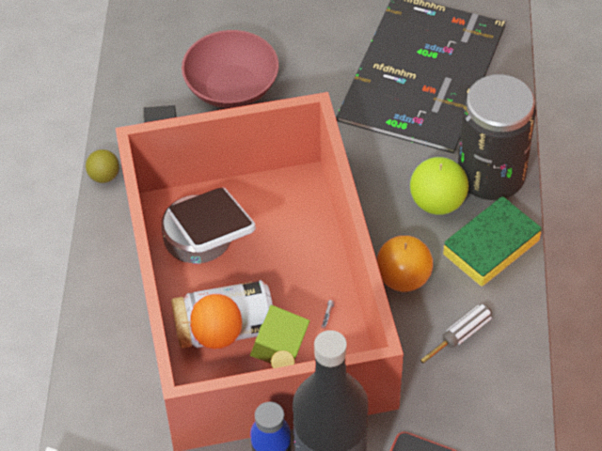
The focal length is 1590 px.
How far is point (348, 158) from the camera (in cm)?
202.2
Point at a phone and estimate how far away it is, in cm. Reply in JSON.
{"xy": [211, 219], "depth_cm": 185.1}
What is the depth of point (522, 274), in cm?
191.3
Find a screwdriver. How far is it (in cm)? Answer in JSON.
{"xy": [463, 329], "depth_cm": 184.6}
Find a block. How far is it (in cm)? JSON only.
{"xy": [279, 334], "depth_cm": 176.5}
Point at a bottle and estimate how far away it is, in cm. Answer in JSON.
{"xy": [330, 402], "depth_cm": 155.8}
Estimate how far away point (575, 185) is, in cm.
275.4
